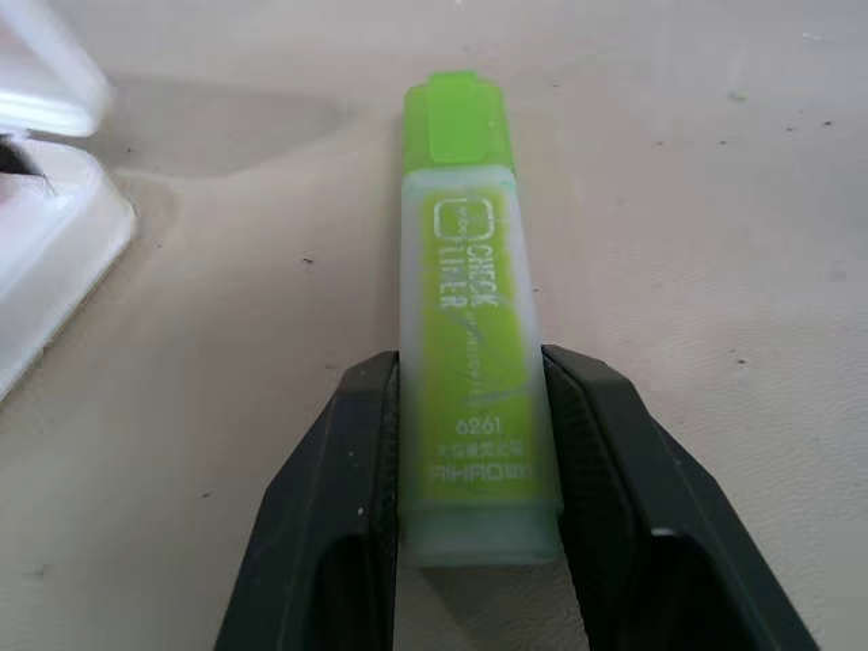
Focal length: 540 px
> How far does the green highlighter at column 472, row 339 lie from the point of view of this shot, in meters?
Close to 0.087 meters.
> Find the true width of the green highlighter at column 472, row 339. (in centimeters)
Around 2.3 centimeters across.
